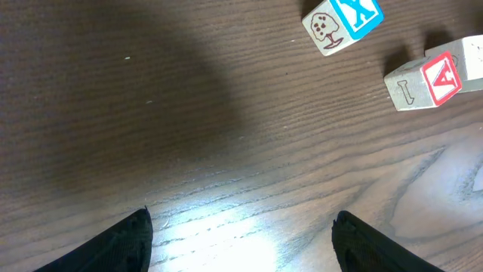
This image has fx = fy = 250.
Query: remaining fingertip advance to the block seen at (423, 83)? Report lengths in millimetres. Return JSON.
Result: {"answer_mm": 91}
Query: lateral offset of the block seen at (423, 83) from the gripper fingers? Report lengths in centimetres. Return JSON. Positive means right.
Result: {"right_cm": 12}
